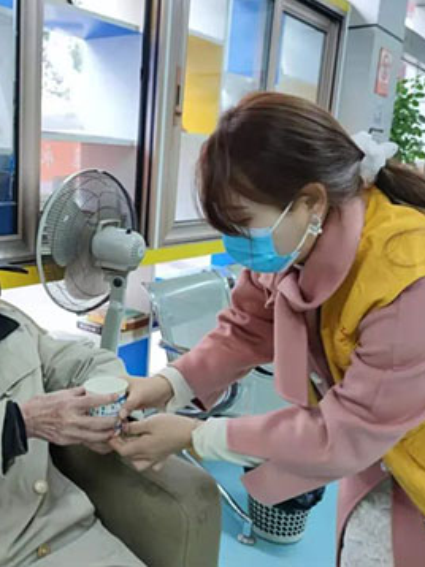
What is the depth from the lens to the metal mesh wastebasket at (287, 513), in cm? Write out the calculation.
Edges: (247, 506), (323, 496)
Actual span parallel to the image plane ≈ 29.0 cm
Apparent span = √((323 - 247)² + (506 - 496)²) = 77 px
Focal length ≈ 560 px
Distance = focal length × actual span / apparent span = 560 × 29.0 / 77 = 210.9 cm
